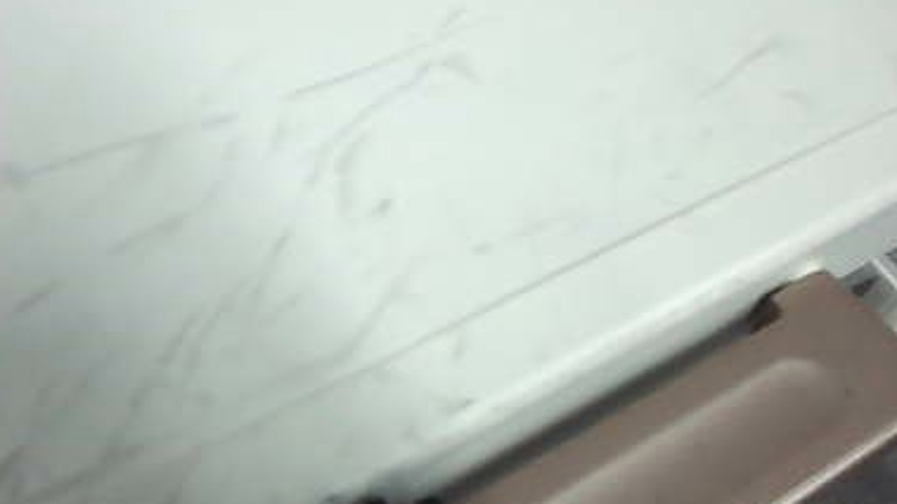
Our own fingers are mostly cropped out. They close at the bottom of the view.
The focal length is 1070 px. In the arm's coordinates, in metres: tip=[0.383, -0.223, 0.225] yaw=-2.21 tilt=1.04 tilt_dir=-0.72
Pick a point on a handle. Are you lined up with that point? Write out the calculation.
Handle: at (697, 464)
Spot straight below the gripper: (407, 493)
Error right in the picture ≈ 0.041 m
Error up in the picture ≈ 0.010 m
Picture right, in the arm's axes = (cos(yaw), sin(yaw)) = (cos(-2.21), sin(-2.21)) = (-0.597, -0.803)
Picture up, in the arm's axes = (-sin(yaw), cos(yaw)) = (0.803, -0.597)
Move = error right × picture right + error up × picture up = 0.041 × (-0.597, -0.803) + 0.010 × (0.803, -0.597) = (-0.016, -0.039) m
New position = tip + move = (0.383, -0.223) + (-0.016, -0.039) = (0.367, -0.262) m
Length of the move = √((-0.016)² + (-0.039)²) = 0.042 m
Lined up (within 0.02 m)? 0.042 ≥ 0.02, so no
